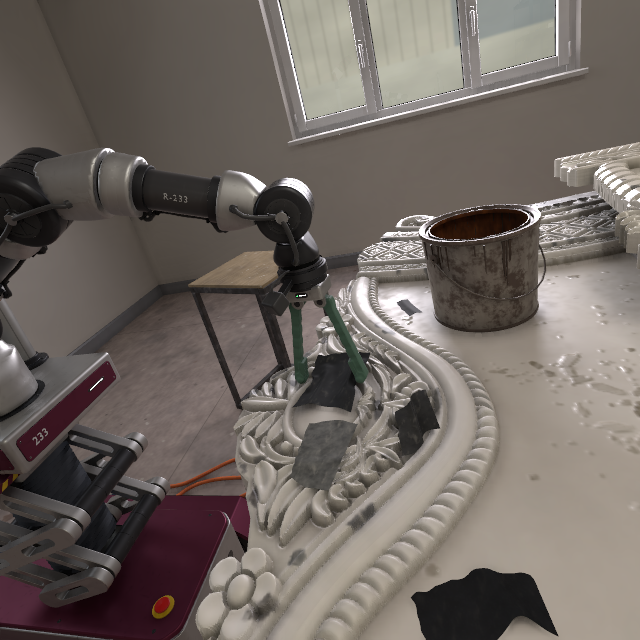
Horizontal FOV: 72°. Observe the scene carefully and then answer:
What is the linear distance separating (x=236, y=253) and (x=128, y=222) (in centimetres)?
92.8

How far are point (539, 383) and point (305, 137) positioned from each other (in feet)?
9.246

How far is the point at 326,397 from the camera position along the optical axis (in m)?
0.658

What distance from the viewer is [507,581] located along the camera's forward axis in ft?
1.266

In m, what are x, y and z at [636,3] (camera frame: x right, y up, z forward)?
(1.728, 1.728, 2.382)

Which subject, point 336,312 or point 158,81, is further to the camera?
point 158,81

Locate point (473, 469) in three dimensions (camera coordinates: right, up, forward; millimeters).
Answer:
(173, -168, 491)

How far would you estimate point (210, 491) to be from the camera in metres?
1.590

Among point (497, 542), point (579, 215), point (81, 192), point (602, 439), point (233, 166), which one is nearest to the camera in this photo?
point (497, 542)

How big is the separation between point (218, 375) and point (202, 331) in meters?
0.680

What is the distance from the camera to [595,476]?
46.0cm

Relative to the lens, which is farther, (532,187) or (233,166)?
(233,166)

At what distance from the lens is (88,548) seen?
1.007 meters

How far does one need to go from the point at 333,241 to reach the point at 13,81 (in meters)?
2.291

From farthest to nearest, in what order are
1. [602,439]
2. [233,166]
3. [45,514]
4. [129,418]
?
[233,166] > [129,418] > [45,514] > [602,439]

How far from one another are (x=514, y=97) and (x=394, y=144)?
766 millimetres

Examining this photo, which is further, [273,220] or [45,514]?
[45,514]

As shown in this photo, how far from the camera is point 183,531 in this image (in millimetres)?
1110

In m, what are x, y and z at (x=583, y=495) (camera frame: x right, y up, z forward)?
(0.268, -0.178, 0.444)

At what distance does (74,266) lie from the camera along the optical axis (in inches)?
118.31

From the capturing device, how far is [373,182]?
3.095m

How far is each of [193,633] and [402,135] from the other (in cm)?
287.0

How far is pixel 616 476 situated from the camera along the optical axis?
45.4 cm
